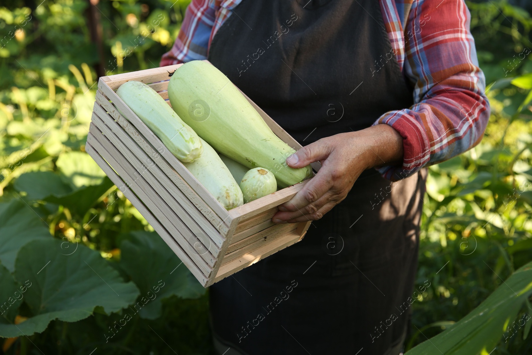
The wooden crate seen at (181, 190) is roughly 21.9 cm across.
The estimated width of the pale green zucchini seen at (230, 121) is 8.2 cm.
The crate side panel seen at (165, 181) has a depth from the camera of 89.5 cm.
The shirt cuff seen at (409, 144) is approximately 9.7 cm in width.
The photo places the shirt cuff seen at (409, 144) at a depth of 95.7 cm.
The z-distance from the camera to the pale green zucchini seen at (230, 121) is 94.1 cm.
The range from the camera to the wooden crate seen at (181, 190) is 87.4 cm.
